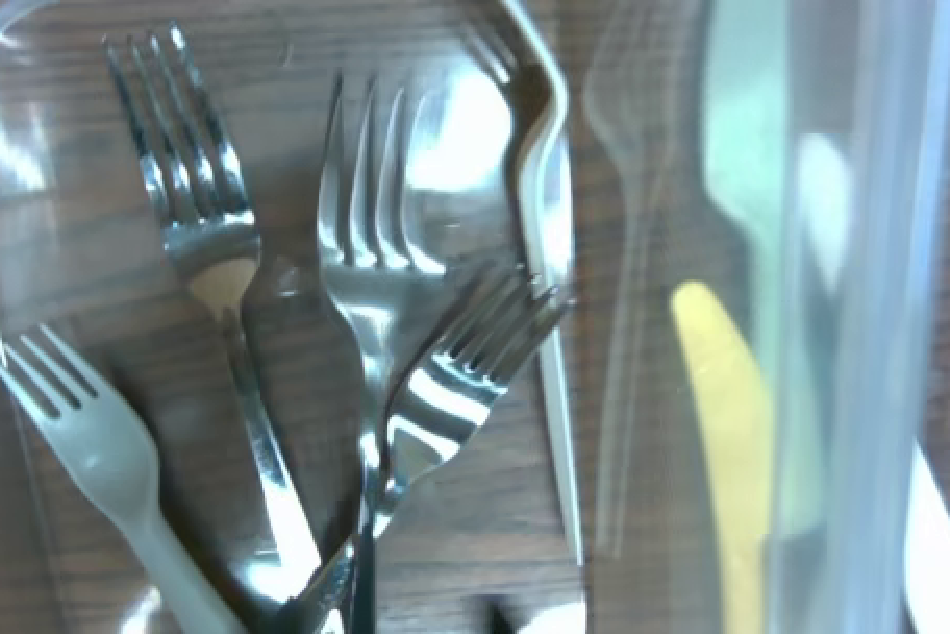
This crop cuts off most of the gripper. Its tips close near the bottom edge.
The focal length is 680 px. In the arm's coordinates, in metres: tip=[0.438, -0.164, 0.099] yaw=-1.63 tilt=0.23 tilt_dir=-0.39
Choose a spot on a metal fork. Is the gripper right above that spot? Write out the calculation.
Metal fork: at (207, 215)
Going straight down, the gripper lands at: (366, 410)
Gap right in the image ≈ -0.042 m
Gap up in the image ≈ 0.055 m
Image right, in the arm's axes = (cos(yaw), sin(yaw)) = (cos(-1.63), sin(-1.63)) = (-0.059, -0.998)
Image up, in the arm's axes = (-sin(yaw), cos(yaw)) = (0.998, -0.059)
Move = gap right × image right + gap up × image up = -0.042 × (-0.059, -0.998) + 0.055 × (0.998, -0.059) = (0.057, 0.039) m
New position = tip + move = (0.438, -0.164) + (0.057, 0.039) = (0.495, -0.125) m
Length of the move = √(0.057² + 0.039²) = 0.069 m
Lined up (within 0.02 m)? 0.069 ≥ 0.02, so no
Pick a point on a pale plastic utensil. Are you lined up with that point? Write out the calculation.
Pale plastic utensil: at (90, 426)
Going straight down, the gripper lands at: (366, 410)
Gap right in the image ≈ -0.079 m
Gap up in the image ≈ -0.005 m
Image right, in the arm's axes = (cos(yaw), sin(yaw)) = (cos(-1.63), sin(-1.63)) = (-0.059, -0.998)
Image up, in the arm's axes = (-sin(yaw), cos(yaw)) = (0.998, -0.059)
Move = gap right × image right + gap up × image up = -0.079 × (-0.059, -0.998) + (-0.005) × (0.998, -0.059) = (0.000, 0.079) m
New position = tip + move = (0.438, -0.164) + (0.000, 0.079) = (0.438, -0.085) m
Length of the move = √(0.000² + 0.079²) = 0.079 m
Lined up (within 0.02 m)? 0.079 ≥ 0.02, so no
